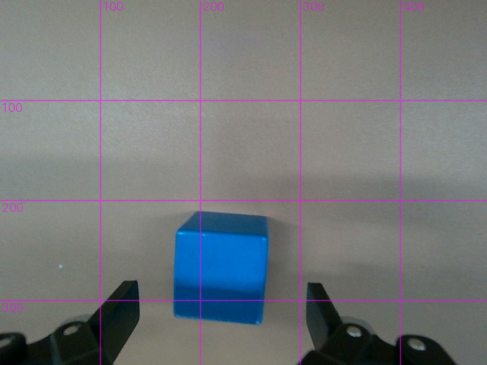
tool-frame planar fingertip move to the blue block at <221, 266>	Left 0.2 centimeters and up 1.6 centimeters.
